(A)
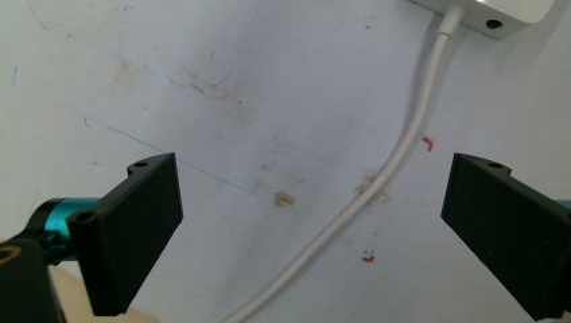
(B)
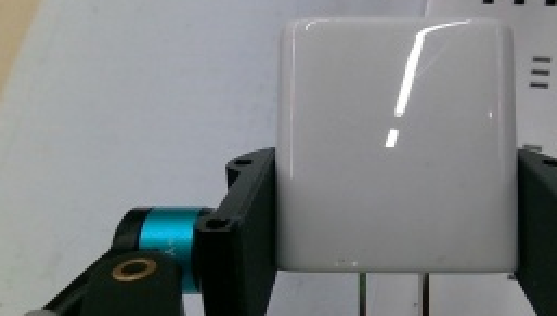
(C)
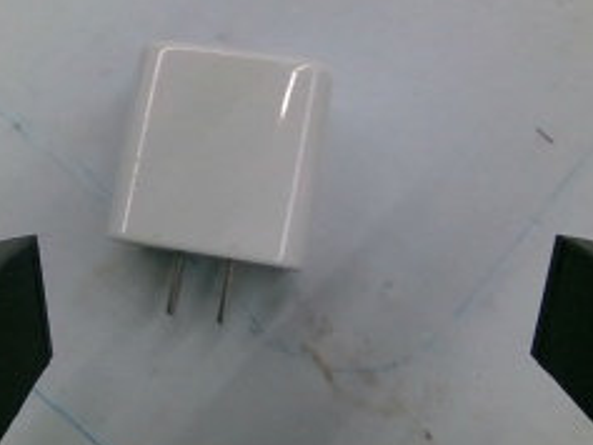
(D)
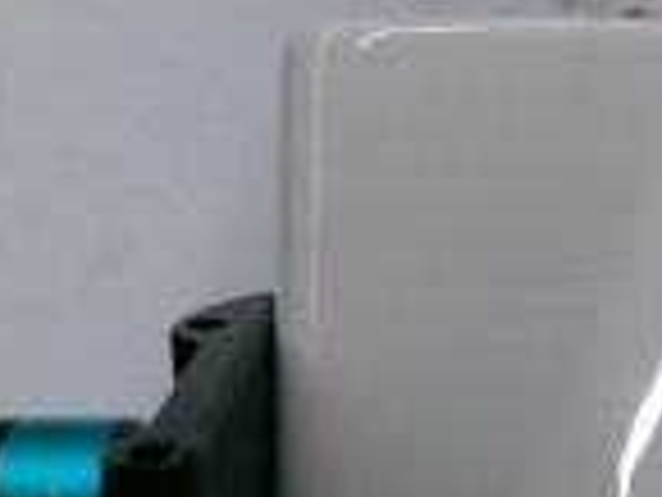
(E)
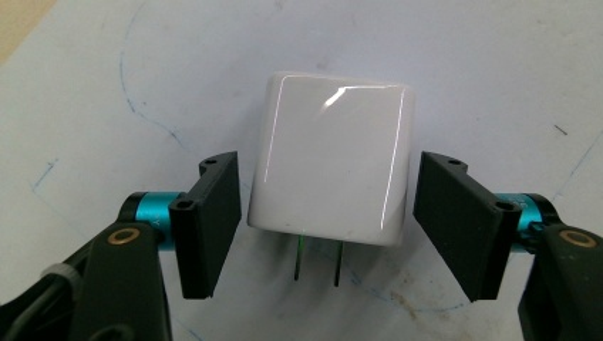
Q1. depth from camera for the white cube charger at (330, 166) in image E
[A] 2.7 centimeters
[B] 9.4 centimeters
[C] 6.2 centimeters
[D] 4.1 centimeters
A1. [B]

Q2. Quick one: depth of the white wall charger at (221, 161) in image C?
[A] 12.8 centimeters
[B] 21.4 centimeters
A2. [A]

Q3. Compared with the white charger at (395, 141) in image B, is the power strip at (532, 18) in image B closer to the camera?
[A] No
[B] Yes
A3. [A]

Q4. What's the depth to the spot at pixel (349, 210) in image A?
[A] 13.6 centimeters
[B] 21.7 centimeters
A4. [B]

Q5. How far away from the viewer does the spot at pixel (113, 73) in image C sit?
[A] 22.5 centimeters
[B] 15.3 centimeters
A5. [B]

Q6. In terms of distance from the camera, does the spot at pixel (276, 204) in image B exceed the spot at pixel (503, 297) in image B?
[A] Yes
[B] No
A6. [B]

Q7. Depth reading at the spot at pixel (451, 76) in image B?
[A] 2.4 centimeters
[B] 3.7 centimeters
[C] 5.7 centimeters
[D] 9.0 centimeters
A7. [D]

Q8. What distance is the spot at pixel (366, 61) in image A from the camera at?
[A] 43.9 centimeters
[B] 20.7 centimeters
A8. [B]

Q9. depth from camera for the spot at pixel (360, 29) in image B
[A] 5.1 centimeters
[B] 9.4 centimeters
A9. [B]

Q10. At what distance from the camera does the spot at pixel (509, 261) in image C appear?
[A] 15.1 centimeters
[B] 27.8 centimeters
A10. [A]

